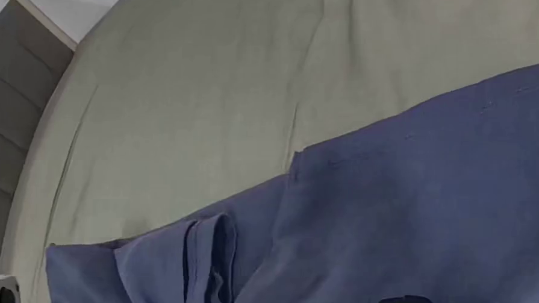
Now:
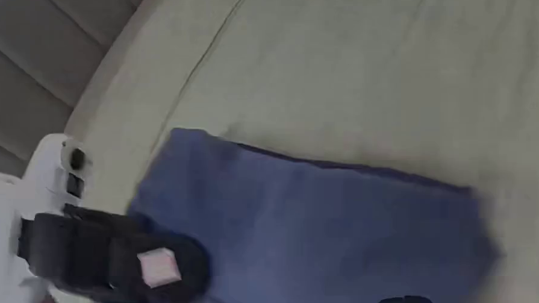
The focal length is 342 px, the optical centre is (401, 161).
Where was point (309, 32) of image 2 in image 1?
[104, 145]
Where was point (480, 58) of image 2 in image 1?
[170, 128]
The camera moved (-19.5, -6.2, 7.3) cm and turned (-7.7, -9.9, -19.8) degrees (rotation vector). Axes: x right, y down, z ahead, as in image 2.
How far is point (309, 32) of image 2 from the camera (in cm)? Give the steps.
Match in image 1: (104, 145)
Lens distortion: too large to triangulate
Estimated depth ≈ 30.0 cm
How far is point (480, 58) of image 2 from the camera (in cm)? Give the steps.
Match in image 1: (170, 128)
Lens distortion: too large to triangulate
Estimated depth ≈ 22.5 cm
